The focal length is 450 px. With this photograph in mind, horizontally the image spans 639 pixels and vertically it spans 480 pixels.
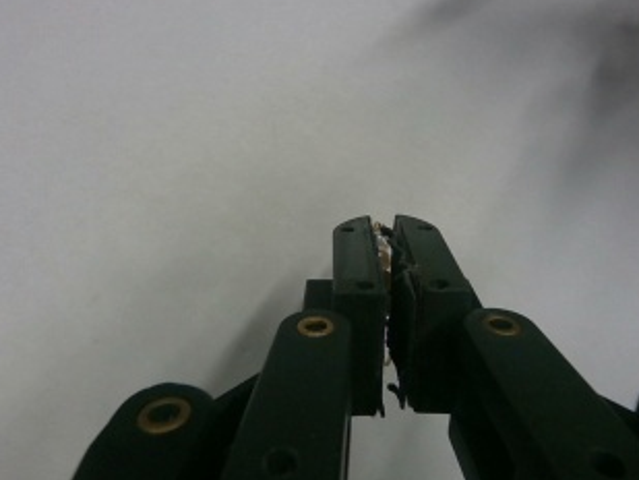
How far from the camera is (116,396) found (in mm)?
122

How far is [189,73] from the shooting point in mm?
181

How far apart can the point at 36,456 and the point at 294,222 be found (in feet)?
0.308

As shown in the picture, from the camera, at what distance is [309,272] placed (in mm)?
143

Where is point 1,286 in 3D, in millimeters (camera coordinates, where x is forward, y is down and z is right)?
(134, 14, -93)

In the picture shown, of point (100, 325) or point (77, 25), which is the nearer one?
point (100, 325)

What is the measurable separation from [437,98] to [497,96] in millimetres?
27

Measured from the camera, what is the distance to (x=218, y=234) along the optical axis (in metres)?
0.147

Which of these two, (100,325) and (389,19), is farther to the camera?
(389,19)

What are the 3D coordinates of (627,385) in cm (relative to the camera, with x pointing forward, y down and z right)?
(13.1, 4.4, 9.3)

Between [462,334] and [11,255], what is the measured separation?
0.442ft

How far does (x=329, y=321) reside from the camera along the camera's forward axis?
73 millimetres

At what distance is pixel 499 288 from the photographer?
14.4 cm

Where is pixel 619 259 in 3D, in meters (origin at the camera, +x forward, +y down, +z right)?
(0.152, 0.007, 0.105)

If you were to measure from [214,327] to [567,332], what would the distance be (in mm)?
109

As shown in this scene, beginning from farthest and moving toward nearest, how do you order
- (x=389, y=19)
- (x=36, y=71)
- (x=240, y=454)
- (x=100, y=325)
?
(x=389, y=19)
(x=36, y=71)
(x=100, y=325)
(x=240, y=454)

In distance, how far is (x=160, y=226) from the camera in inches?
5.78

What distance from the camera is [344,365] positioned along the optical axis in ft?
0.206

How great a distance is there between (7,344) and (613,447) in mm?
142

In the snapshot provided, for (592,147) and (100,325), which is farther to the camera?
(592,147)

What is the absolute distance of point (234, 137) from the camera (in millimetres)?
167

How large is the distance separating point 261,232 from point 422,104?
88mm

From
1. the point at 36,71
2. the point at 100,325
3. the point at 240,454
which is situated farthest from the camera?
the point at 36,71
